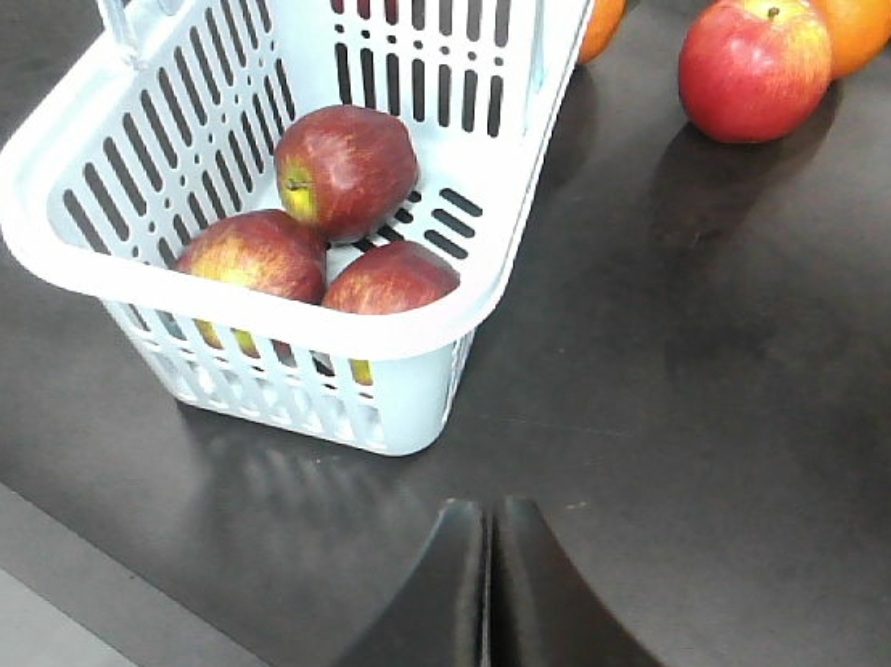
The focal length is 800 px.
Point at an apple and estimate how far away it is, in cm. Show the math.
Pixel: (753, 68)
Edges: (679, 71), (830, 71)
Span in the image = 830 - 679 = 151 px
True span ≈ 8.5 cm
Distance from the camera = focal length × true span / span in the image = 800 × 8.5 / 151 = 45.0 cm
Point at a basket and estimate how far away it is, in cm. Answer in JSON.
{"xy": [150, 143], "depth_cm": 36.7}
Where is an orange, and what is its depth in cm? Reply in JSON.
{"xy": [853, 39], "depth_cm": 50.4}
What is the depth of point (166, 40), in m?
0.364
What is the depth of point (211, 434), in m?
0.403
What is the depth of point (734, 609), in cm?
37.6
